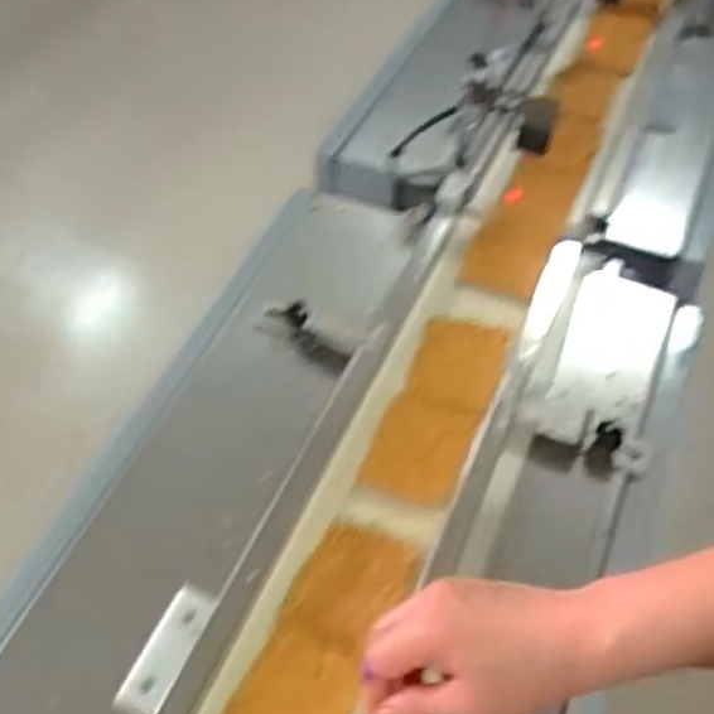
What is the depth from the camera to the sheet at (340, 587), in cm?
58.4
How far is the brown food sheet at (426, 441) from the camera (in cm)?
65.0
